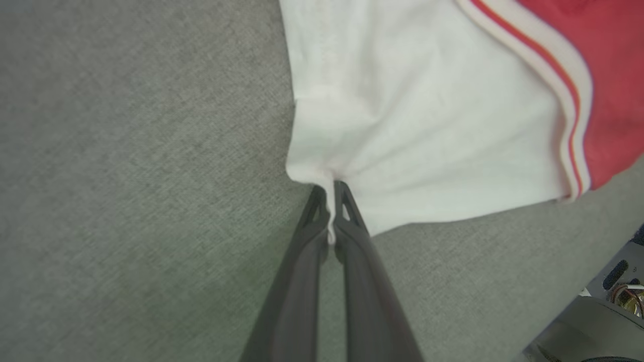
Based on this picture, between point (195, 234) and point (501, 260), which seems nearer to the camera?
point (195, 234)

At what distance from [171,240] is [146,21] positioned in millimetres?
84

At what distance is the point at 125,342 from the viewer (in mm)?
94

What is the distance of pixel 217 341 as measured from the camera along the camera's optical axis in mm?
99

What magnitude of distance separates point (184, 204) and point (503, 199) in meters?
0.14

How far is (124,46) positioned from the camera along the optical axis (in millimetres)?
89

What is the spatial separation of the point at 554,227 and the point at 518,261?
26mm

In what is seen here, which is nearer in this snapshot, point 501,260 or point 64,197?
point 64,197

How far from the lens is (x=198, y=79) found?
3.60 inches

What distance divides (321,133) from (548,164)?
0.368 feet

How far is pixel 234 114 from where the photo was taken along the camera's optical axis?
0.307 ft

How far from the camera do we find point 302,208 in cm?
9.9

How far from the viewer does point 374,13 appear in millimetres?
97

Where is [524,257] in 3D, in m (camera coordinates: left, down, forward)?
(-0.101, 0.042, 0.118)

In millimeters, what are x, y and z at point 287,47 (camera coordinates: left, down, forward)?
(13, -49, 94)

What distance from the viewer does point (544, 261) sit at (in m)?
0.12

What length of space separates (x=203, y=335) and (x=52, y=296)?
6.1 cm

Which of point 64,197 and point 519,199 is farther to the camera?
point 519,199

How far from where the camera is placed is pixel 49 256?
0.292 feet

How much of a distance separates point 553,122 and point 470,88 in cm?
4.7

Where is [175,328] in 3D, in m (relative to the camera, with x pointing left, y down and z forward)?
(0.059, 0.063, 0.096)
